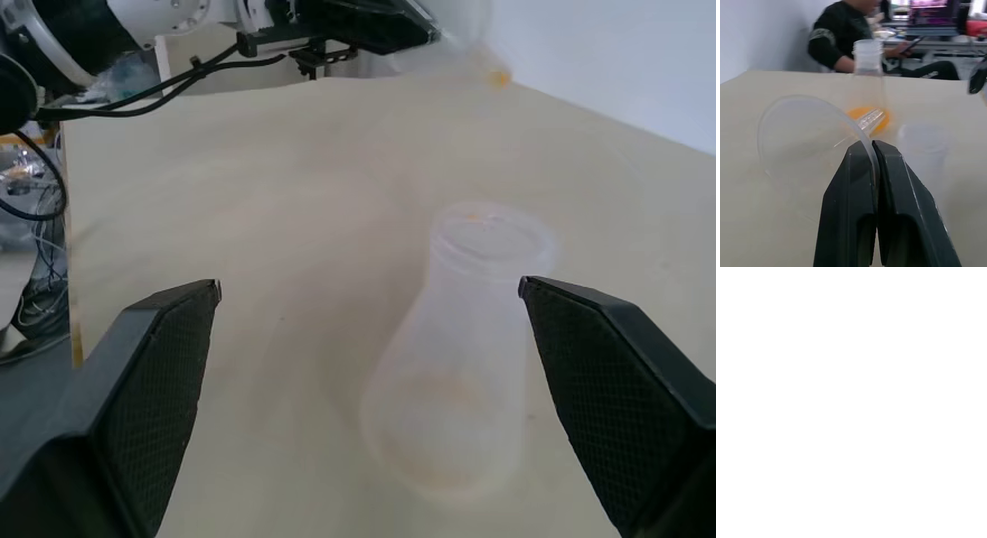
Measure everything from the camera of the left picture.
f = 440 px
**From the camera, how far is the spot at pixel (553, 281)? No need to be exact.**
Looks like 4in.

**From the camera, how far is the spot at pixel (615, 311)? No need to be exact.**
Looks like 3in.

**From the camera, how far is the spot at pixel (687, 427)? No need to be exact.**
Looks like 2in.

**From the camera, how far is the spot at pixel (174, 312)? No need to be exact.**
Looks like 3in.

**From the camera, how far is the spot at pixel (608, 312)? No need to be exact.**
Looks like 3in.

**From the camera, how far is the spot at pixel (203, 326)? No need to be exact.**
Looks like 4in.

